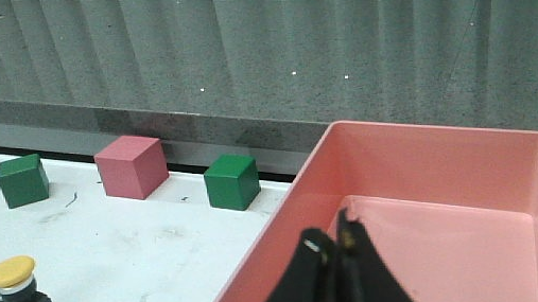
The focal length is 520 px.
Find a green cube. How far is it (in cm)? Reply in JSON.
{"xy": [232, 180], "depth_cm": 62.5}
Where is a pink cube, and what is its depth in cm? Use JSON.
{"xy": [131, 164], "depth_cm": 66.3}
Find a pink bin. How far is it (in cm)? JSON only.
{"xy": [458, 205], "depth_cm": 60.6}
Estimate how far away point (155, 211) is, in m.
0.661
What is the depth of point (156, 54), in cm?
94.1
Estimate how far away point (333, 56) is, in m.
0.857
